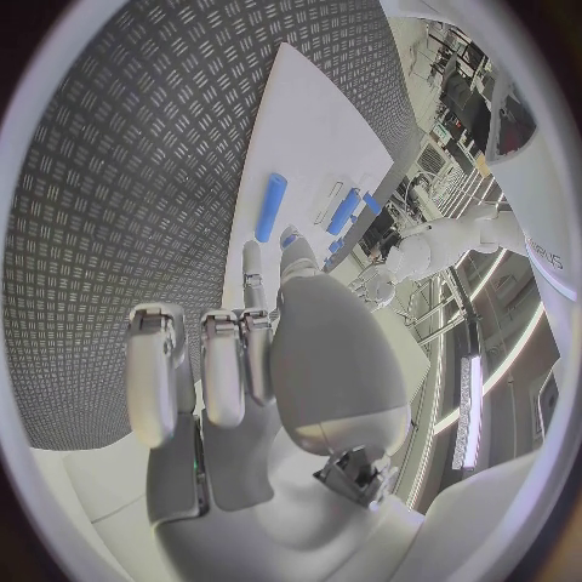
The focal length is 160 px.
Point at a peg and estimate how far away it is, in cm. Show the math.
Location: (270, 206)
Opposite edges: (262, 241), (278, 175)
Span in pixels = √((278 − 262)² + (241 − 175)²) = 68 px
Real span ≈ 5.0 cm
Depth = focal length × real span ÷ span in pixels = 160 × 5.0 ÷ 68 = 11.8 cm
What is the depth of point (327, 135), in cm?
12.3
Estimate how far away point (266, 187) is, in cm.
12.4
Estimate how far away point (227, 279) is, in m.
0.184
